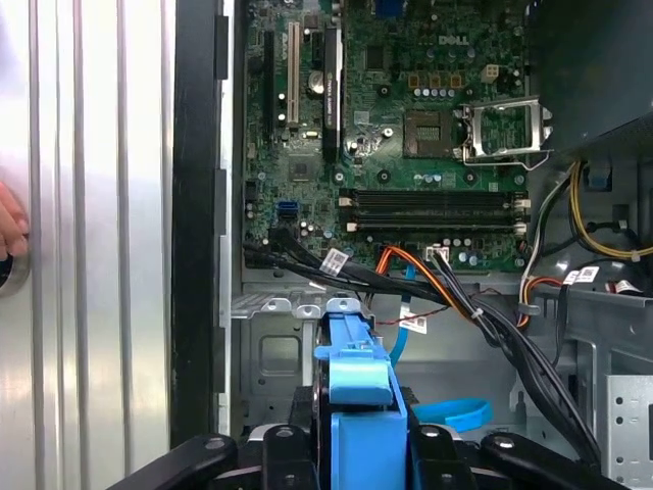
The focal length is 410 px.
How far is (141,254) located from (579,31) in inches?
15.51

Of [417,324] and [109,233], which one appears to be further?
[109,233]

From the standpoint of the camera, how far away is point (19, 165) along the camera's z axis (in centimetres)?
36.3

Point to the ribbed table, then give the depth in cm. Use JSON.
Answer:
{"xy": [101, 254], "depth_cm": 36.3}

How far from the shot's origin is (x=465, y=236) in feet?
1.130

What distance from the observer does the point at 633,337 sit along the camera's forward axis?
0.757ft

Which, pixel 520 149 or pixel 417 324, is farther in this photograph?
pixel 520 149

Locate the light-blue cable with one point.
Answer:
(454, 412)

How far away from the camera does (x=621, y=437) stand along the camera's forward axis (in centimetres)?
20.4

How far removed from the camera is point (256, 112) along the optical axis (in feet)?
1.145

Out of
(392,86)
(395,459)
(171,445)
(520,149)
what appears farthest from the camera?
(392,86)

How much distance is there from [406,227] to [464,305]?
78mm

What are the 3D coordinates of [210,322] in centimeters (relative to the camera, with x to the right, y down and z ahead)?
(-5.3, 3.4, 19.0)

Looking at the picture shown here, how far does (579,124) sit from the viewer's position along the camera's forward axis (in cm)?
29.1

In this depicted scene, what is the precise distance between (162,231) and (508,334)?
0.298 m

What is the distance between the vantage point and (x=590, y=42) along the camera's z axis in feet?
0.920

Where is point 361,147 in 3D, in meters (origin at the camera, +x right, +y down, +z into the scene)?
(0.033, -0.088, 0.349)

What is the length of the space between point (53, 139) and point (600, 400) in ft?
1.499

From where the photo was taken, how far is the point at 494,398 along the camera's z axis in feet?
1.196
